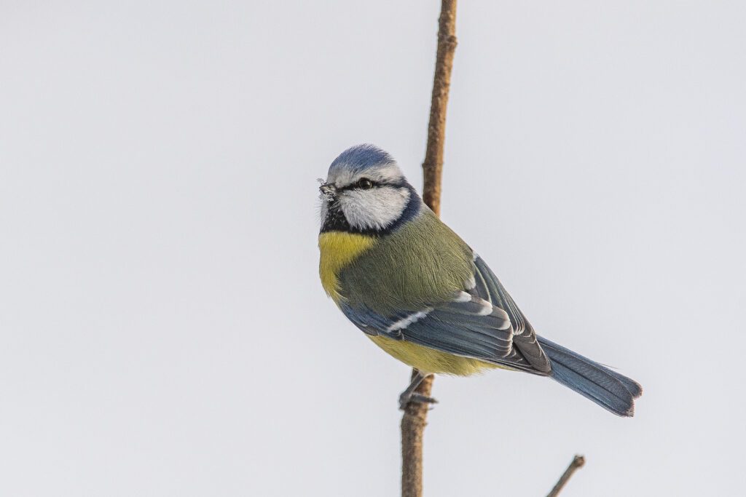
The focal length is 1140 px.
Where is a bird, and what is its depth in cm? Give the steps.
Pixel: (433, 289)
Opposite edges: (320, 197), (631, 414)
Span in the image = sqrt((631 - 320)^2 + (414 - 197)^2) = 379 px
True span: about 11.2 cm
Distance = focal length * true span / span in the image = 1140 * 11.2 / 379 = 33.7 cm
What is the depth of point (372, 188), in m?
0.33
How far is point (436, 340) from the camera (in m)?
0.33
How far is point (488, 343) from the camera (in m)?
0.33
